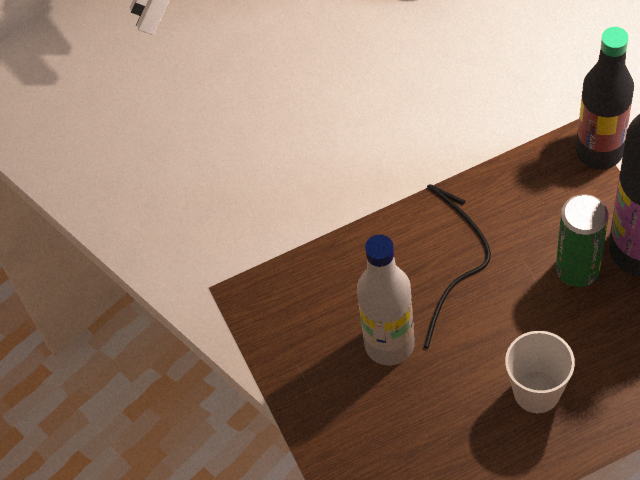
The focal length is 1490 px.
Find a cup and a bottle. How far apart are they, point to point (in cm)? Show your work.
Cup: pixel (539, 369), depth ≈ 173.2 cm
Bottle: pixel (606, 104), depth ≈ 175.1 cm
Gap in the image plane ≈ 32.0 cm
Depth gap = 175.1 - 173.2 = 1.9 cm
Distance = sqrt(gap in the image plane^2 + depth gap^2) = sqrt(32.0^2 + 1.9^2) = 32.1 cm
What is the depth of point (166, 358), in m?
2.66
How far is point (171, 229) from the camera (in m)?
1.88
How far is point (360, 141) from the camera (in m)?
1.92
